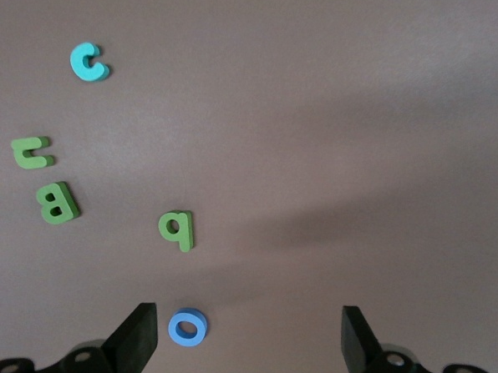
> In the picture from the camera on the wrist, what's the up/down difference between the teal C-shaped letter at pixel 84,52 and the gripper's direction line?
Up 16.1 cm.
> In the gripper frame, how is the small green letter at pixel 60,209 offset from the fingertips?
Left 16.0 cm; up 4.6 cm; forward 10.1 cm.
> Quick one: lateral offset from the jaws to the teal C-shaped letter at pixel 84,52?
Left 12.1 cm.
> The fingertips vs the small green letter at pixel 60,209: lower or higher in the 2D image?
Lower.
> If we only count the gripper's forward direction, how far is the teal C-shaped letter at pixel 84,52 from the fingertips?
About 7.8 cm.
